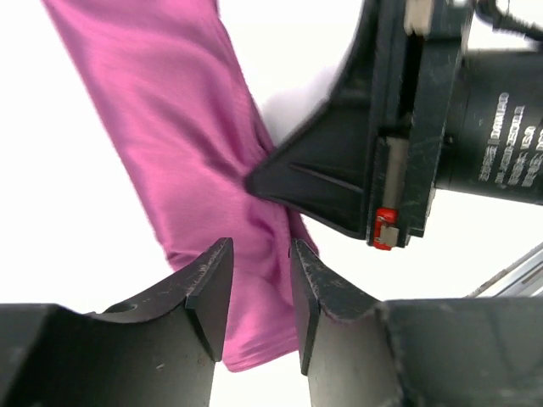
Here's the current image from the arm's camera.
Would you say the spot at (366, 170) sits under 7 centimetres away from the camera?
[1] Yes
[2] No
2

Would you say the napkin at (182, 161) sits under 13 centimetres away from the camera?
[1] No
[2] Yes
1

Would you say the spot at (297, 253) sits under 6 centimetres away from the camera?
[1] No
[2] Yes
1

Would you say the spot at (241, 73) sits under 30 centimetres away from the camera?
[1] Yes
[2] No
1

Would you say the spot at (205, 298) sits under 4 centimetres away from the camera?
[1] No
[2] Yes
1

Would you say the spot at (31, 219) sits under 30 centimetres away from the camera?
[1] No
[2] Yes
2

